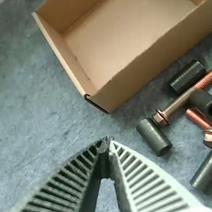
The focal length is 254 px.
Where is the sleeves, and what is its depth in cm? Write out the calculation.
Pixel: (154, 136)
Opposite edges: (141, 120), (165, 151)
Size in the image = sqrt((165 - 141)**2 + (151 - 120)**2) = 39 px
True size ~ 3.5 cm
Distance = focal length * true size / size in the image = 254 * 3.5 / 39 = 22.8 cm
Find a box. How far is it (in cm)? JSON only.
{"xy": [163, 65], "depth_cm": 25.5}
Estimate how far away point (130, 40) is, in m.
0.294
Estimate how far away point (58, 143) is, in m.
0.289
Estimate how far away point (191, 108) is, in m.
0.237
